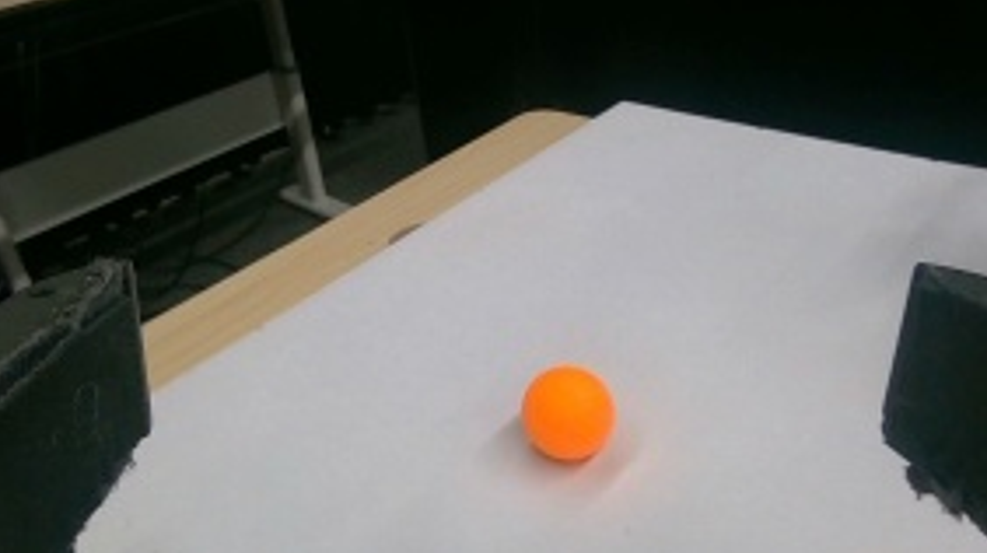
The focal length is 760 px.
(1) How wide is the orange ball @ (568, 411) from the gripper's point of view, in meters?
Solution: 0.04 m.
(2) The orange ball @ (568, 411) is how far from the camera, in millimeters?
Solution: 319 mm.
